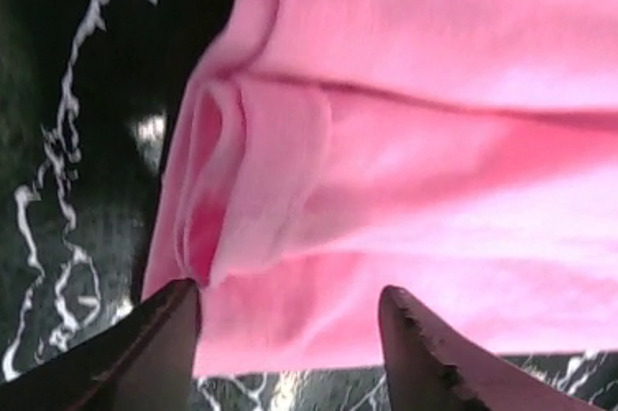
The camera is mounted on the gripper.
What's the lateral misalignment of the pink cloth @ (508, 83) relative to the jaws?
=> Right: 55 mm
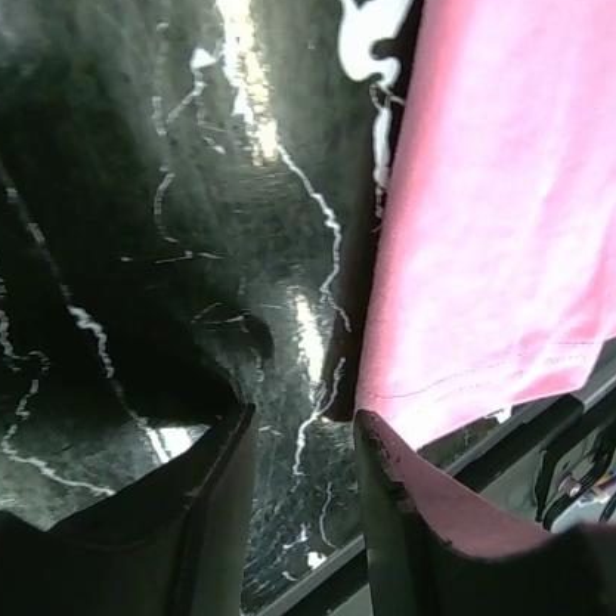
What's the lateral misalignment of the pink cloth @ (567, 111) relative to the jaws?
=> Right: 69 mm
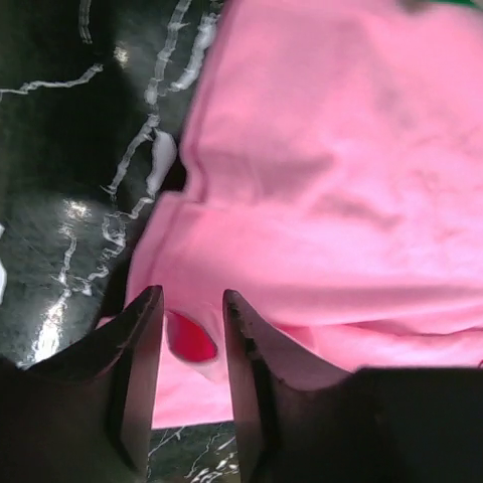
What's the lateral misalignment of the pink cloth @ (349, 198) relative to the jaws?
=> Right: 80 mm
